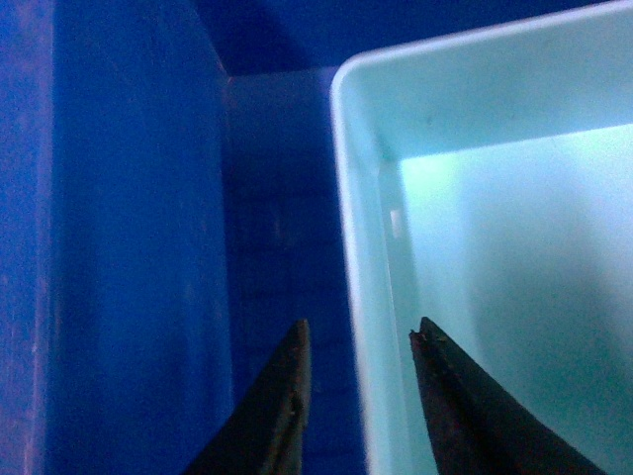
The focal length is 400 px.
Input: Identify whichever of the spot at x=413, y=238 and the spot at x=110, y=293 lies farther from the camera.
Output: the spot at x=413, y=238
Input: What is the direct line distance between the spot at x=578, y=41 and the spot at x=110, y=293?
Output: 19 centimetres
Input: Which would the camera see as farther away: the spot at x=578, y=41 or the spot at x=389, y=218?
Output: the spot at x=389, y=218
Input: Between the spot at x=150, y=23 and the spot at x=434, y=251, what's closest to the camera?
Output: the spot at x=150, y=23
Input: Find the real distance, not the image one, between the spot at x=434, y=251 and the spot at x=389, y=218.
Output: 3 centimetres
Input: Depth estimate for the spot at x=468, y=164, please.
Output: 23 centimetres
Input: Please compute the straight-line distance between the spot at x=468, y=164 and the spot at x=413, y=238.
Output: 6 centimetres
